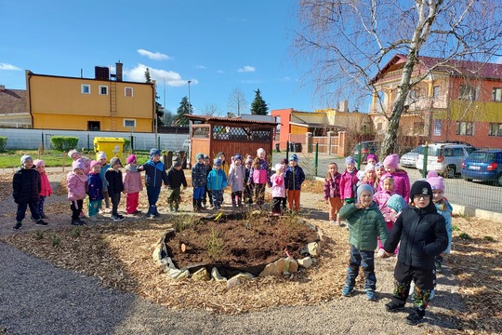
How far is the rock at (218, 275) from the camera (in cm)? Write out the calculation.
Endpoints: (212, 267), (226, 281)
True size ≈ 22.8 cm
Size in the image = sqrt((226 - 212)^2 + (281 - 267)^2) = 20 px
Focal length ≈ 350 px
Depth = focal length * true size / size in the image = 350 * 22.8 / 20 = 399.0 cm
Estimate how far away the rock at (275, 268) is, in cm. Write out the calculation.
Endpoints: (259, 276), (288, 262)
True size ≈ 41.1 cm
Size in the image = sqrt((288 - 259)^2 + (276 - 262)^2) = 32 px
Depth = focal length * true size / size in the image = 350 * 41.1 / 32 = 449.5 cm
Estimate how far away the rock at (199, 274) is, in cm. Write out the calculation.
Endpoints: (191, 276), (209, 276)
True size ≈ 22.3 cm
Size in the image = 209 - 191 = 18 px
Depth = focal length * true size / size in the image = 350 * 22.3 / 18 = 433.6 cm
